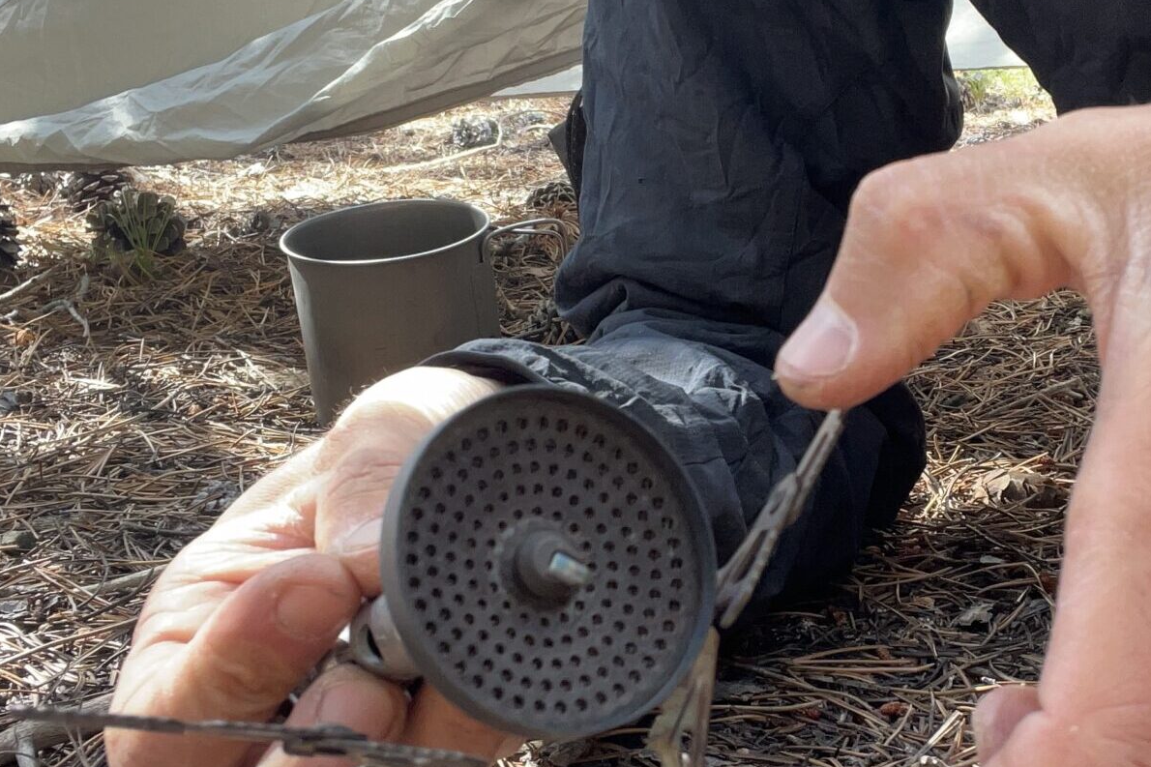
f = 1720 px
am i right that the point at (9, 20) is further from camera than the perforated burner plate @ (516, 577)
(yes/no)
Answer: Yes.
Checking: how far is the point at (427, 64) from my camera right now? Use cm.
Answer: About 88.3 cm.
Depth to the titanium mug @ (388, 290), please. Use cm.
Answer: About 66.9 cm.
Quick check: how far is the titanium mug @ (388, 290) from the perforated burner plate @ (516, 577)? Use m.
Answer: About 0.405 m.
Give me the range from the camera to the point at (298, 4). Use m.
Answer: About 0.913 m.
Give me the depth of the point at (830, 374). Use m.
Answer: About 0.272 m.
